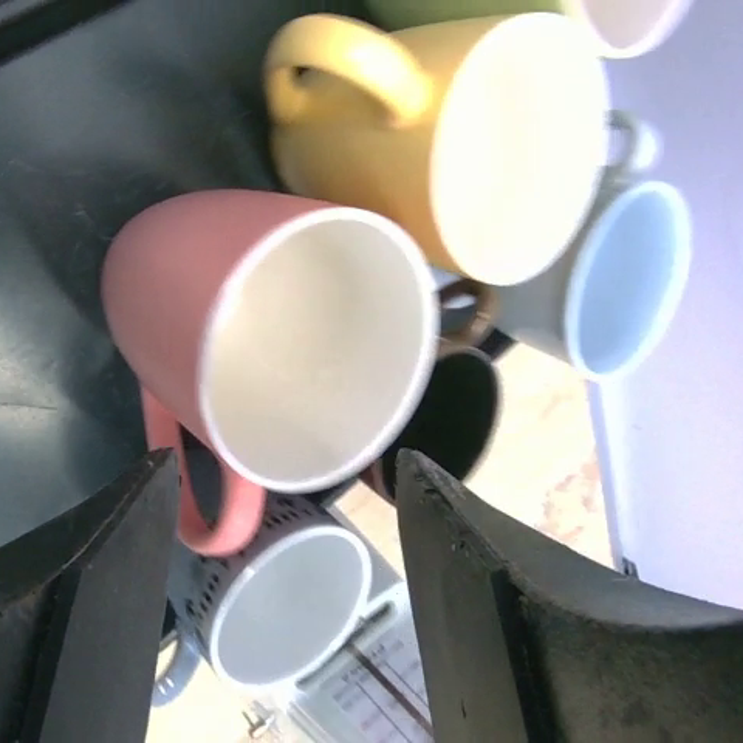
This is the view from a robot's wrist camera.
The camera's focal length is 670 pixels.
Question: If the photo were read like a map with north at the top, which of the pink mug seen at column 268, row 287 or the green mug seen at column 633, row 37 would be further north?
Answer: The green mug.

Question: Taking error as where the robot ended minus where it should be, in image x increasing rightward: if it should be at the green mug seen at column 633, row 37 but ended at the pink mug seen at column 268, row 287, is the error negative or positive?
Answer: Negative.

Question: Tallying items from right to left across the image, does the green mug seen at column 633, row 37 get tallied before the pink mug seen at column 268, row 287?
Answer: Yes.

